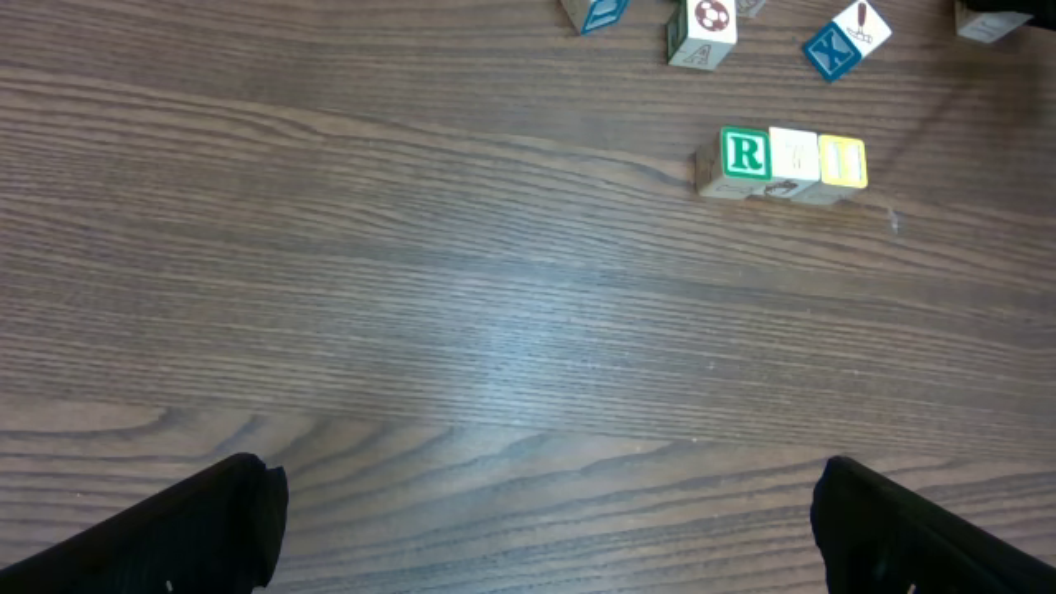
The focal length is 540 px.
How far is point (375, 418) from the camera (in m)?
0.266
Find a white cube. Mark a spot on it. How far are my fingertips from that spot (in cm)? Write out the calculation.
Where the fingertips would meet: pixel (524, 488), depth ~ 9.5 cm
White cube: pixel (702, 25), depth ~ 30.6 cm
Forward = object depth - fingertip depth = 30.6 - 9.5 = 21.1 cm
Right of the fingertips ~ 10.0 cm
Down from the fingertips ~ -19.0 cm
Total distance = sqrt(forward**2 + right**2 + down**2) = sqrt(21.1**2 + 10.0**2 + (-19.0)**2) = 30.1 cm
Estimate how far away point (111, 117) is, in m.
0.269
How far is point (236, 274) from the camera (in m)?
0.266
